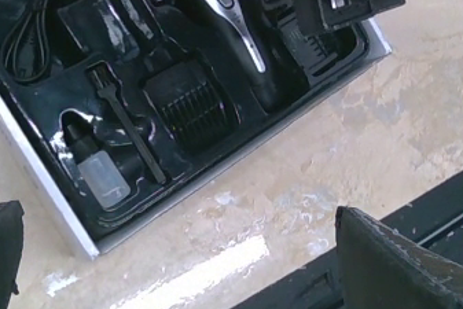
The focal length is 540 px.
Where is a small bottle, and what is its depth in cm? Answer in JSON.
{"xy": [98, 170], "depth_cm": 31.2}
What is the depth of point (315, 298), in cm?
41.2
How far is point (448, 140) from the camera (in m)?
0.502
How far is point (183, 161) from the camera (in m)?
0.334
